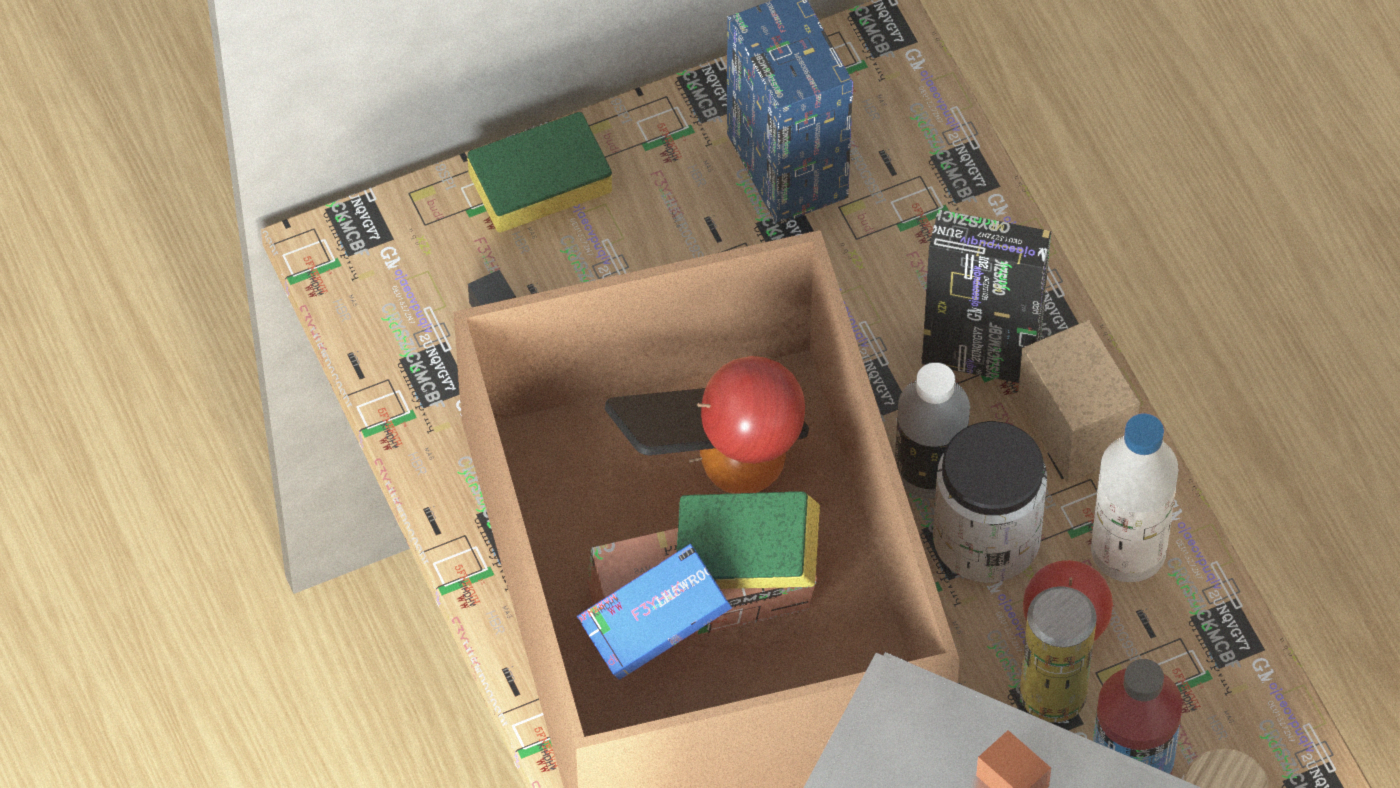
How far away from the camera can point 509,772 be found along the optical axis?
5088 mm

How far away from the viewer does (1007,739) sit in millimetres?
3983

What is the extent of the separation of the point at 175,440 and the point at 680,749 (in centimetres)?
116.9

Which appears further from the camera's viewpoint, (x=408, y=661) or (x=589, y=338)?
(x=408, y=661)

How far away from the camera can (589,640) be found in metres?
4.421

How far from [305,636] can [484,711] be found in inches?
7.29

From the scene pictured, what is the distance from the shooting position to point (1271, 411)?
5283mm

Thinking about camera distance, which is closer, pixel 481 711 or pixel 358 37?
pixel 358 37

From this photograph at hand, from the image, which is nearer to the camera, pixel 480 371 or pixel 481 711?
pixel 480 371

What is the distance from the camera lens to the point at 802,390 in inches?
178.71

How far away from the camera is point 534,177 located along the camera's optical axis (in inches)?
181.57

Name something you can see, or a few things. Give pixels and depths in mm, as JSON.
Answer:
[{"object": "box", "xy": [1075, 398], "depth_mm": 4440}]

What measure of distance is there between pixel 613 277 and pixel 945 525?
12.92 inches

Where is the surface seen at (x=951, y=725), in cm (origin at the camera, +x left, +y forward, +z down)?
(-18.2, 402.2, 24.0)

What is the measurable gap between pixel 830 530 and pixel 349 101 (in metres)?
0.531

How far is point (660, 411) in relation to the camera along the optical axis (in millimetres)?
4406

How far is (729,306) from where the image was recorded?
14.658 ft

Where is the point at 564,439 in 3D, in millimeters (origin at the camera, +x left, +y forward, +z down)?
(110, 4516, 37)
